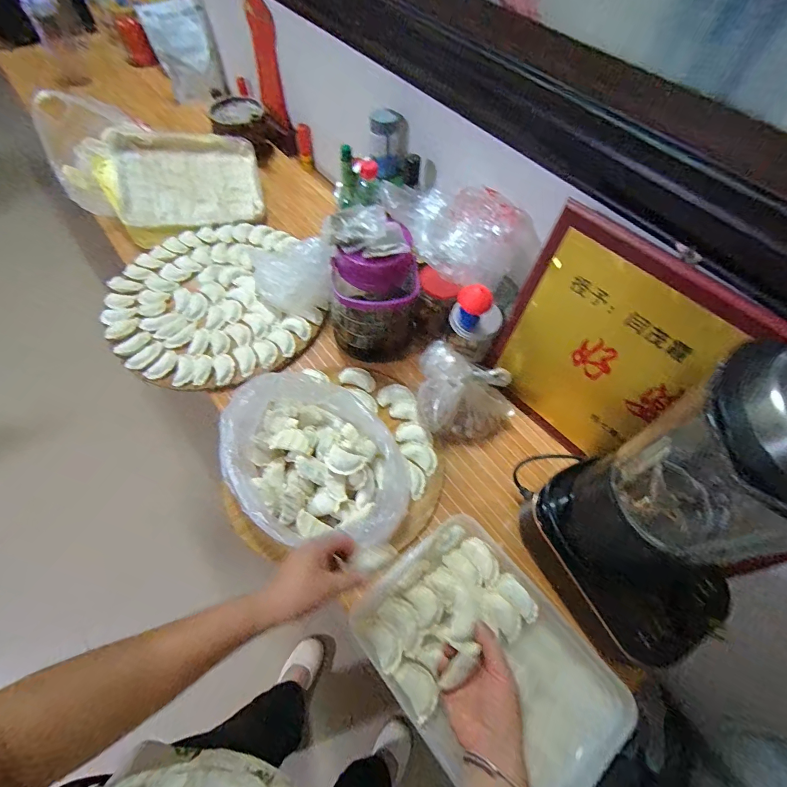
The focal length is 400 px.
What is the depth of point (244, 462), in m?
0.57
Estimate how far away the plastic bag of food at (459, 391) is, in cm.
68.7
